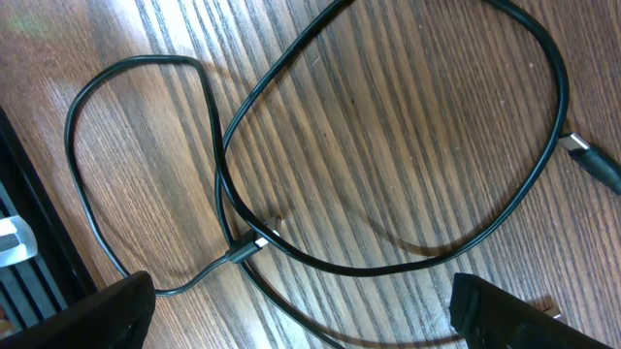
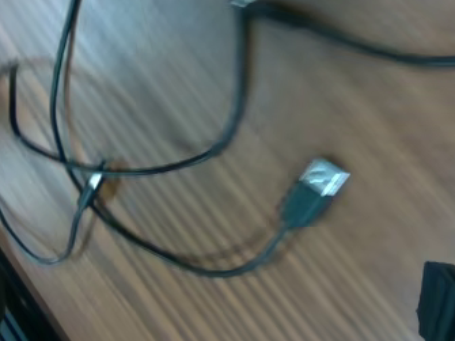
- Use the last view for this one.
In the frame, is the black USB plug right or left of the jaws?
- right
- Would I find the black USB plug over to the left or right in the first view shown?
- right
